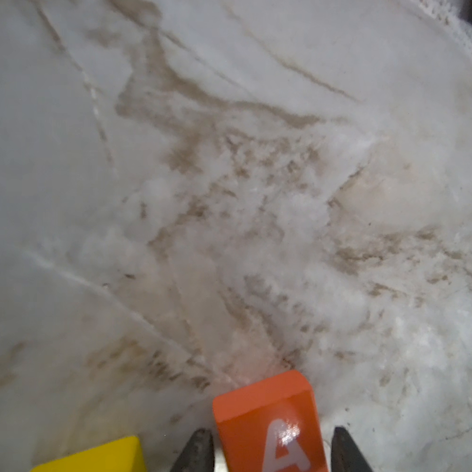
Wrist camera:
How far must the fingertips go to be at the block at (269, 450)? 0.3 inches
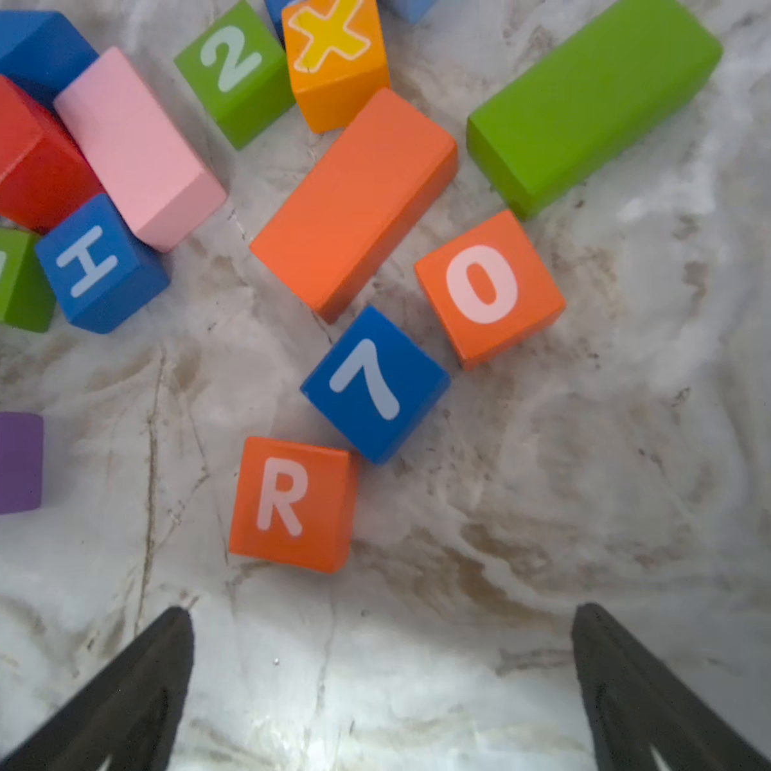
How far must the fingertips go to be at the orange brick at (353, 200)? 4.0 inches
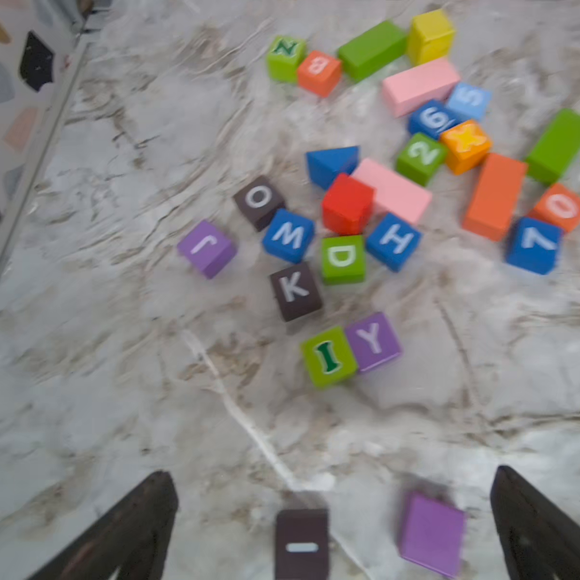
How far must the fingertips go to be at the plain purple cube at (431, 531)? 4.4 inches
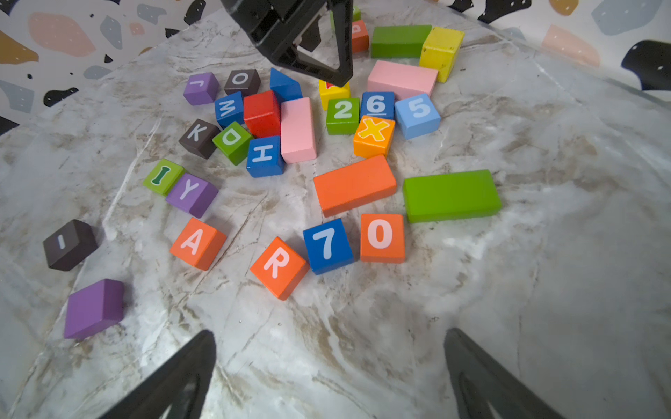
How far must the fingertips go to be at the cube at (198, 243)? 5.3 inches
